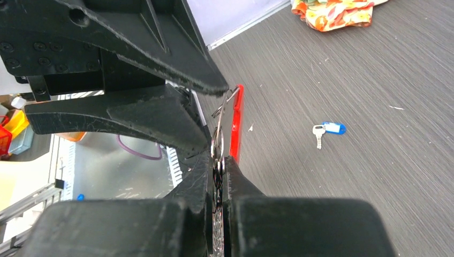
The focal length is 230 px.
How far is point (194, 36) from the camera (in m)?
0.140
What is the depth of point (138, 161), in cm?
63.8
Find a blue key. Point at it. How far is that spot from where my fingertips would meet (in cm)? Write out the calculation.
Where the fingertips would meet: pixel (219, 159), depth ≈ 14.9 cm
Blue key: pixel (334, 128), depth ≈ 47.0 cm
Ahead = object depth - fingertip depth = 47.0 - 14.9 = 32.1 cm
Right of the fingertips ≈ 22.8 cm
Down from the fingertips ≈ -2.4 cm
Total distance = sqrt(ahead^2 + right^2 + down^2) = sqrt(32.1^2 + 22.8^2 + (-2.4)^2) = 39.4 cm
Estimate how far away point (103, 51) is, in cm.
15.4
